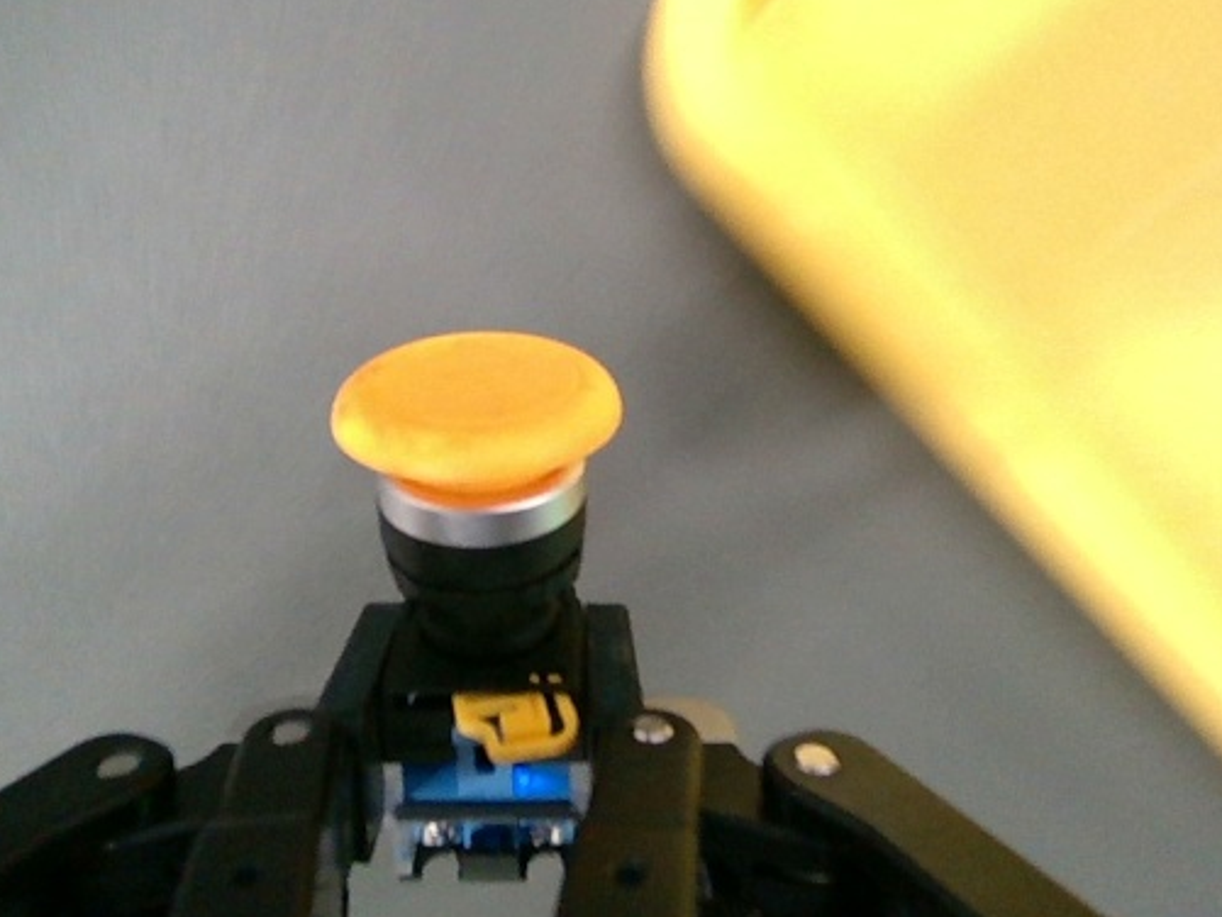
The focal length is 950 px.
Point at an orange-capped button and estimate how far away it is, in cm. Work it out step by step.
Location: (471, 420)
Opposite edges: (332, 419), (618, 419)
Apparent size = 618 - 332 = 286 px
Physical size ≈ 3.7 cm
Depth = focal length × physical size / apparent size = 950 × 3.7 / 286 = 12.3 cm
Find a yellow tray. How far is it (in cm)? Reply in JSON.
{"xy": [981, 25], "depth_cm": 21.1}
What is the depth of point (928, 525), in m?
0.26
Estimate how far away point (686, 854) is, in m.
0.09
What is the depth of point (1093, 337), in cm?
23.5
